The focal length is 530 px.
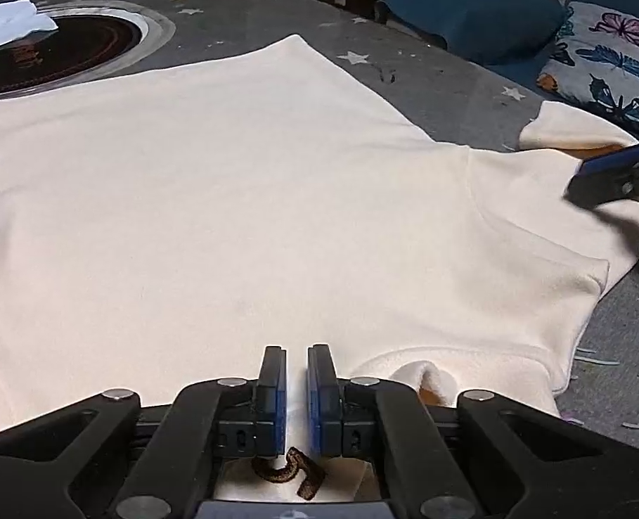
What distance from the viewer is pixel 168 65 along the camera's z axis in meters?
0.374

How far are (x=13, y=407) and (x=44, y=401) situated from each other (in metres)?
0.011

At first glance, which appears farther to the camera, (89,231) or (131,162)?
(131,162)

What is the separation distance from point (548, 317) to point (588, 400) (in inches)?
1.49

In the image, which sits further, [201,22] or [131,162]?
[201,22]

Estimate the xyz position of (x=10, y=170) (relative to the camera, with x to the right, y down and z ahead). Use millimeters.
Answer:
(-163, -45, 238)

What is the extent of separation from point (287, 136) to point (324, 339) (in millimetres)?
141

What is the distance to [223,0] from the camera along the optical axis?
0.542 m

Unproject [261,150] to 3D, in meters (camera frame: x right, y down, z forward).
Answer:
(-0.030, -0.057, 0.271)

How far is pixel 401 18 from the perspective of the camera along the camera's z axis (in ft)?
3.877

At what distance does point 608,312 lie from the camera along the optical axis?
8.20 inches

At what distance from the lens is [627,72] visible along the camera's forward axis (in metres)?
1.160

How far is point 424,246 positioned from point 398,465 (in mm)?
157

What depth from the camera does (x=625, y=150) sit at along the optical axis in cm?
24.1

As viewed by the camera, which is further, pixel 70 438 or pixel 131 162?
pixel 131 162

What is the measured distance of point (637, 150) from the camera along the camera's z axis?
23.6cm

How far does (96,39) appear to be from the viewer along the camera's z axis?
1.420 ft

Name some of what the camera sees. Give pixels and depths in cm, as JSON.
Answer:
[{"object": "round dark hob inset", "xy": [27, 55], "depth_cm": 40.3}]
